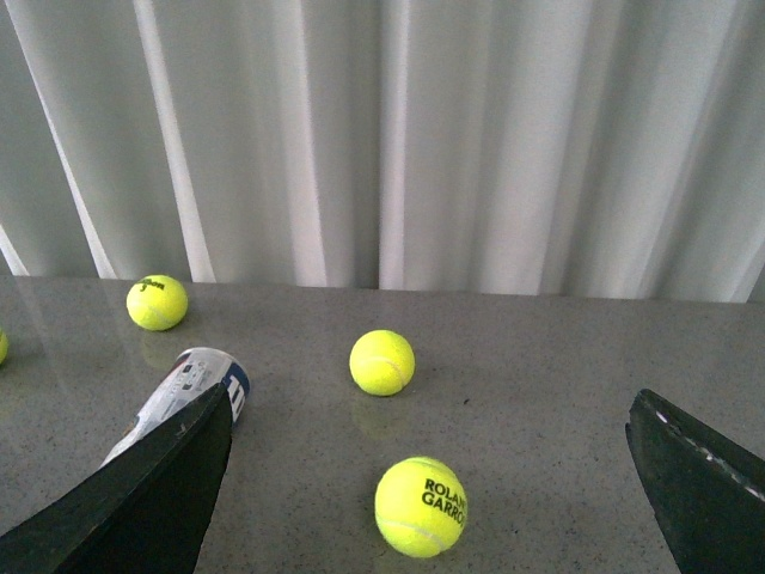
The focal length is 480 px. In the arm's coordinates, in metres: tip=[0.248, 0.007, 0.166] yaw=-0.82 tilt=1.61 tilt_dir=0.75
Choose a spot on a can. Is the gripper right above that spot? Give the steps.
Can: pixel (200, 367)
Where the gripper would land: below the image
Error right in the image ≈ -0.177 m
Error up in the image ≈ 0.268 m
Image right, in the arm's axes = (cos(yaw), sin(yaw)) = (cos(-0.82), sin(-0.82)) = (0.682, -0.731)
Image up, in the arm's axes = (-sin(yaw), cos(yaw)) = (0.731, 0.682)
Move = error right × image right + error up × image up = -0.177 × (0.682, -0.731) + 0.268 × (0.731, 0.682) = (0.075, 0.312) m
Target = tip + move = (0.248, 0.007) + (0.075, 0.312) = (0.323, 0.319) m
Distance to move = √(0.075² + 0.312²) = 0.321 m
Lined up (within 0.02 m)? 0.321 ≥ 0.02, so no
